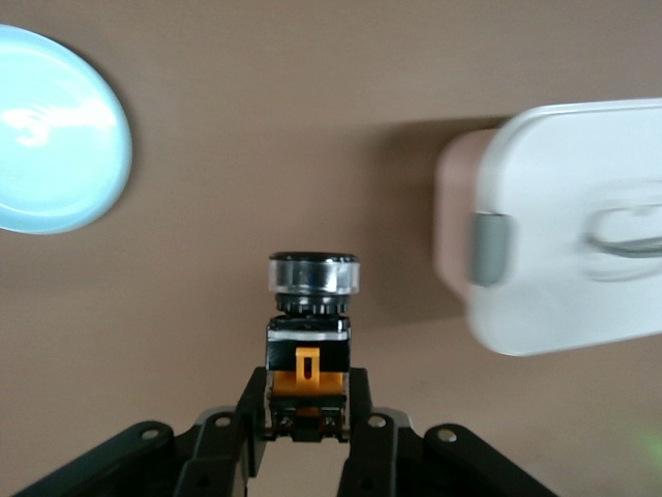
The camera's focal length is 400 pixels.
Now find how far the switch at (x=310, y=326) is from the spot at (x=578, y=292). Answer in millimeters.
342 millimetres.
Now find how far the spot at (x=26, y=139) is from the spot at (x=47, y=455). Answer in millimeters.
377 millimetres.
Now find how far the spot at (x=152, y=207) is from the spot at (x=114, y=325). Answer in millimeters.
147 millimetres.
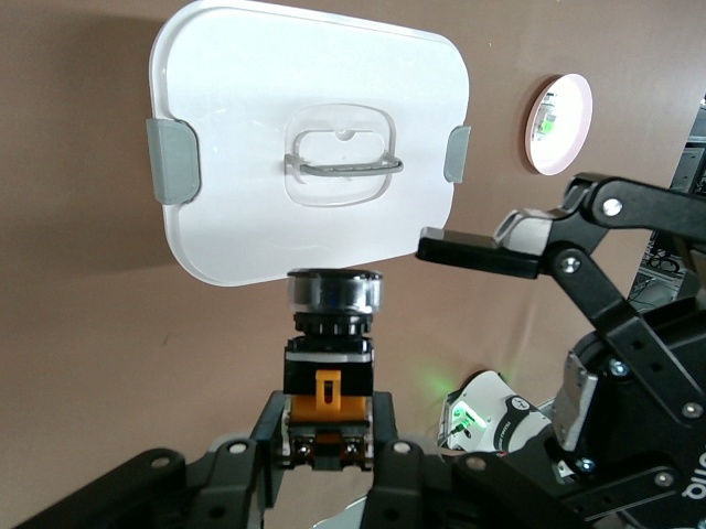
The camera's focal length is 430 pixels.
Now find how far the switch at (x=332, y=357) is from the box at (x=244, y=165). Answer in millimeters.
267 millimetres.
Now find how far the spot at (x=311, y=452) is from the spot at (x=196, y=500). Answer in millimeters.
49 millimetres.
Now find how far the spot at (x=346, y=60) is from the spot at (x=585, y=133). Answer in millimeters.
667 millimetres.
